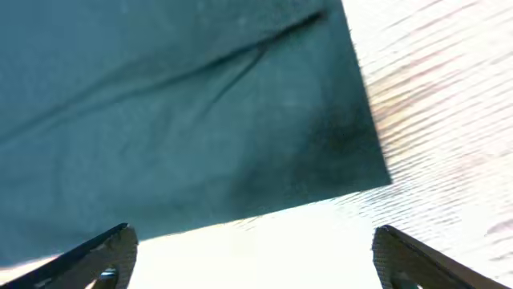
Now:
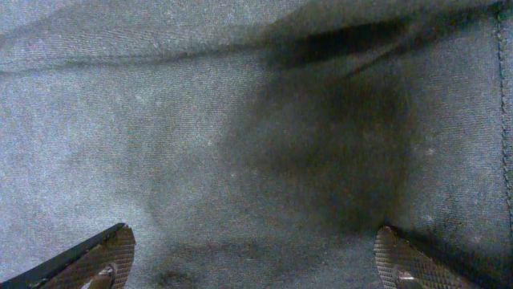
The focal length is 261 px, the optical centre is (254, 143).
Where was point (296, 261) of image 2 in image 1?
[250, 180]
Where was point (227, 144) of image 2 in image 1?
[200, 120]
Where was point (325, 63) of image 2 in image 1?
[236, 68]
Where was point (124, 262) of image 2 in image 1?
on the gripper
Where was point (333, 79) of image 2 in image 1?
[243, 75]
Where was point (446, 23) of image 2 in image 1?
[284, 37]
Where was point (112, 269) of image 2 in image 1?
on the gripper
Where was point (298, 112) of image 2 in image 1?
[231, 95]
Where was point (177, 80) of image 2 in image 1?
[169, 93]
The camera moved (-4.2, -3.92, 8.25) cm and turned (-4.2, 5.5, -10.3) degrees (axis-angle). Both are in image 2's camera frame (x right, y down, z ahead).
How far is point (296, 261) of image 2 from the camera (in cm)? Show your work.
Same point in image 1: (250, 180)
Lens distortion: small
With the camera's turn undone = (250, 180) rotated by (4.2, -5.5, 10.3) degrees = (220, 157)
Disparity in y = 157 - 261 = -104 px
Pixels from centre = 157 - 143 = 14 px
Depth = (focal length * move down - pixels from centre * move ahead) / disparity = (261 * (-3.92) - 14 * 8.25) / (-104) = (-1023.12 - 115.5) / (-104) = -1138.62 / (-104) = 10.9 cm
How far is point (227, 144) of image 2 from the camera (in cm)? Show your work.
Same point in image 1: (200, 120)
Lens distortion: small
With the camera's turn undone = (200, 120) rotated by (4.2, -5.5, 10.3) degrees = (180, 88)
Disparity in y = 88 - 144 = -56 px
Pixels from centre = 88 - 143 = -55 px
Depth = (focal length * move down - pixels from centre * move ahead) / disparity = (261 * (-3.92) - (-55) * 8.25) / (-56) = (-1023.12 - (-453.75)) / (-56) = -569.37 / (-56) = 10.2 cm
